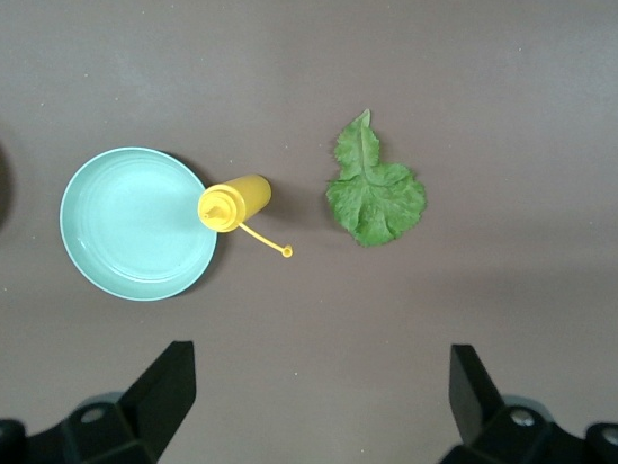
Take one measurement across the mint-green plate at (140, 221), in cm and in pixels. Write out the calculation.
Actual span: about 19.9 cm
Edges: (116, 148), (155, 300)
Apparent span = sqrt((155 - 116)^2 + (300 - 148)^2) = 157 px
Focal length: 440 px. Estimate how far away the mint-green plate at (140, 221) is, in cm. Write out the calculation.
Depth = focal length * actual span / apparent span = 440 * 19.9 / 157 = 55.8 cm
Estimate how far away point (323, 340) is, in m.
0.595
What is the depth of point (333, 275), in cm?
58.1
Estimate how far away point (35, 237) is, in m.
0.575
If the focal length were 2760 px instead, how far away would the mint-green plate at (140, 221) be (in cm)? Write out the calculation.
Depth = focal length * actual span / apparent span = 2760 * 19.9 / 157 = 349.8 cm
